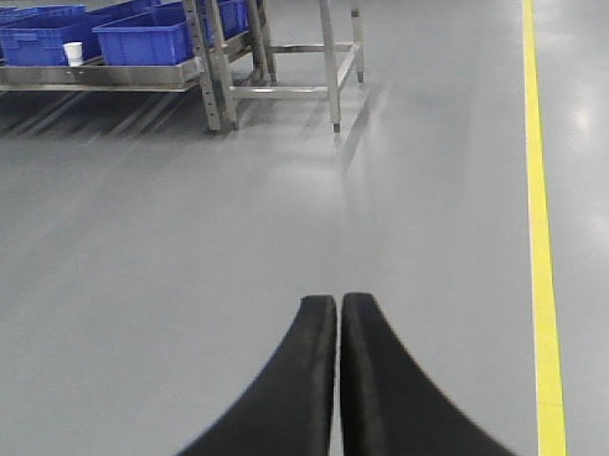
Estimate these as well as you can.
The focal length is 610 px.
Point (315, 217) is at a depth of 2.03 m.
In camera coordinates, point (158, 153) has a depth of 2.57 m.
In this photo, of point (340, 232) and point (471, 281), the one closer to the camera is point (471, 281).
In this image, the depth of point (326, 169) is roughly 2.29 m.
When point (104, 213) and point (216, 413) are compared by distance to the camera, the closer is point (216, 413).
